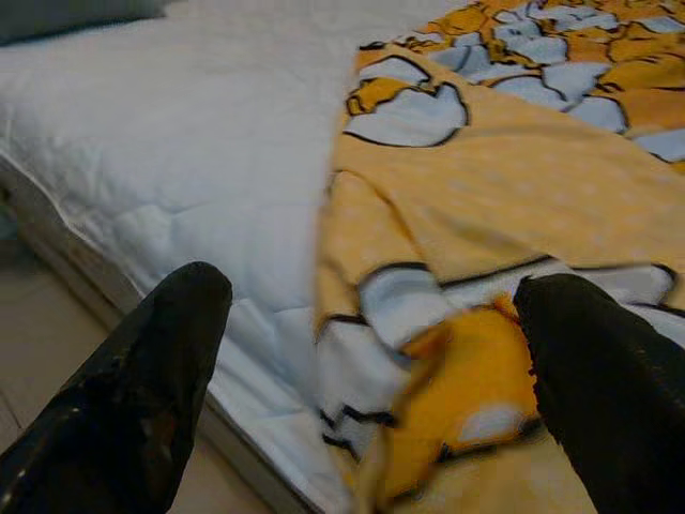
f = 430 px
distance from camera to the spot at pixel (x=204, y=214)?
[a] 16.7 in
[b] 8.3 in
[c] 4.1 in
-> a
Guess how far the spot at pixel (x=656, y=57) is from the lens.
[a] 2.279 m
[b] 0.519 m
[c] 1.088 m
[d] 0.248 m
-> b
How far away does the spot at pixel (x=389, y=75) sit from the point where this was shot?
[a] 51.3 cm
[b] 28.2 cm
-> a
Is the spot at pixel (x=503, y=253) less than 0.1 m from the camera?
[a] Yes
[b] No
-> b
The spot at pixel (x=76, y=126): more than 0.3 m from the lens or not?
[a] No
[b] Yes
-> b
